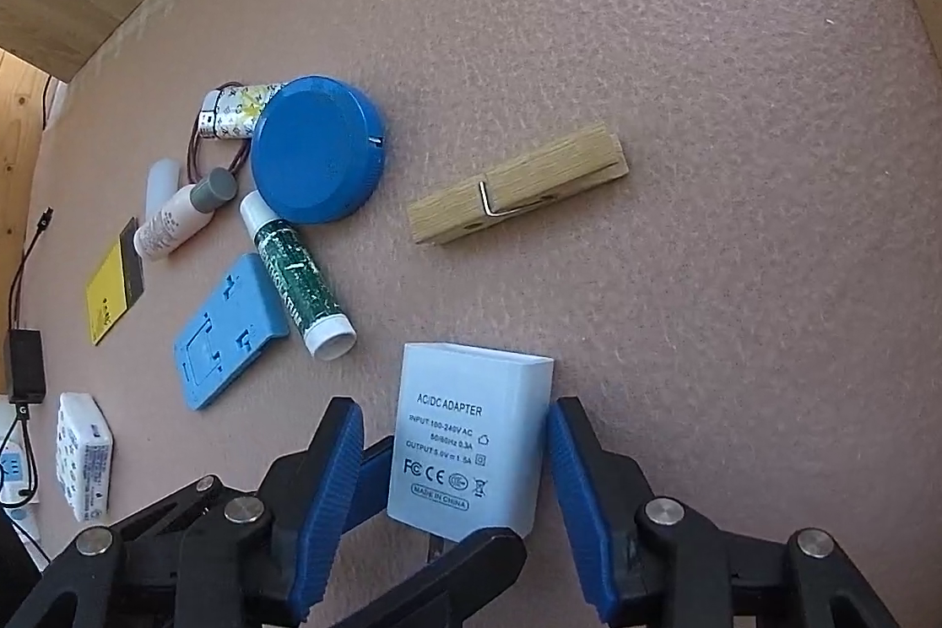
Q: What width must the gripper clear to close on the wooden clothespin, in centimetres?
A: about 1.3 cm
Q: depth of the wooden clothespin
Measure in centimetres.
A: about 12.0 cm
